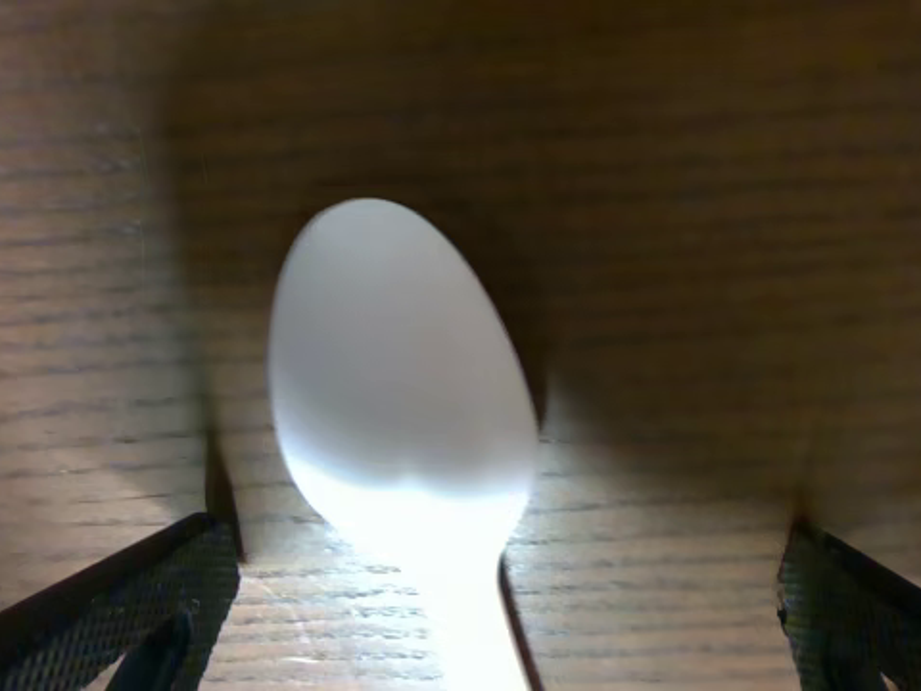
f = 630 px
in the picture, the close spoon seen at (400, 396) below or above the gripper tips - above
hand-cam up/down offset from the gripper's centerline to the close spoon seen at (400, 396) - up 31 mm
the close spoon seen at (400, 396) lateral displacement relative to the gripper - left 13 mm
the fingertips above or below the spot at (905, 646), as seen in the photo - above
